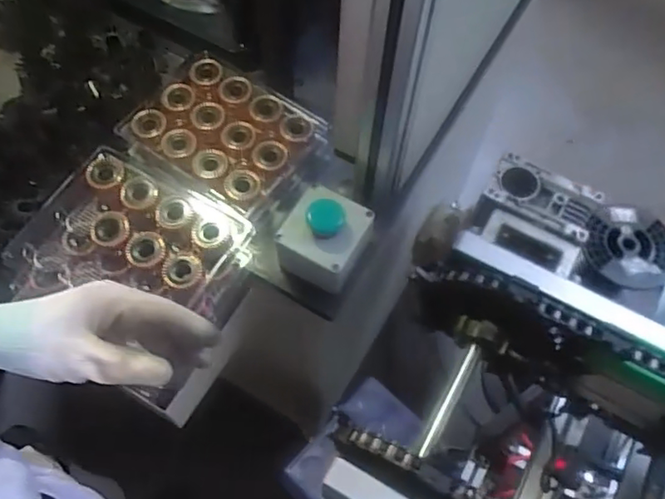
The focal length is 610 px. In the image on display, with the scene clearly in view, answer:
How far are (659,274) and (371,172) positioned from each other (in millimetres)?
966

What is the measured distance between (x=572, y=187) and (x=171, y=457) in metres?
0.882

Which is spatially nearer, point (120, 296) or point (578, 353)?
point (120, 296)

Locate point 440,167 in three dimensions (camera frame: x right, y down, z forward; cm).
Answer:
(20.2, -15.3, 112.8)

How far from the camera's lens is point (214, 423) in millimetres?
1180

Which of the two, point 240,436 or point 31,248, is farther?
point 240,436

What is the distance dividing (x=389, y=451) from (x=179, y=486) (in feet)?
2.496

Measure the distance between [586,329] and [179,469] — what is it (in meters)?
0.861

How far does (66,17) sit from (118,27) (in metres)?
0.066

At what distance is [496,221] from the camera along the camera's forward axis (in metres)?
0.668

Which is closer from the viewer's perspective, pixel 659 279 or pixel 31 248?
pixel 31 248

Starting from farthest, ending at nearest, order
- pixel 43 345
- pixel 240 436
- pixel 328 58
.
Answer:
1. pixel 240 436
2. pixel 328 58
3. pixel 43 345

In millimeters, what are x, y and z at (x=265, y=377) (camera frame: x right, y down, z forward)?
(-121, 233, 1097)

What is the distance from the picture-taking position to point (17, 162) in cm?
68.4

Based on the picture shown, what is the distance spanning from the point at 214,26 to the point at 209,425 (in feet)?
2.468

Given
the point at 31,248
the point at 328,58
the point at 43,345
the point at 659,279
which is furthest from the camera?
the point at 659,279

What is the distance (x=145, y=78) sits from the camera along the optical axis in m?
0.710

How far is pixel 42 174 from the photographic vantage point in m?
0.676

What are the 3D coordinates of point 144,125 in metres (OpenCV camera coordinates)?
(-0.209, -0.138, 0.672)

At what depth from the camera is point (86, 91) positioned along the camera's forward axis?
679mm

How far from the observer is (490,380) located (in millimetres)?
1253

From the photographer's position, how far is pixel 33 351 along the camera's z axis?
0.406 m

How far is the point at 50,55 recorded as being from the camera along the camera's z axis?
796 mm
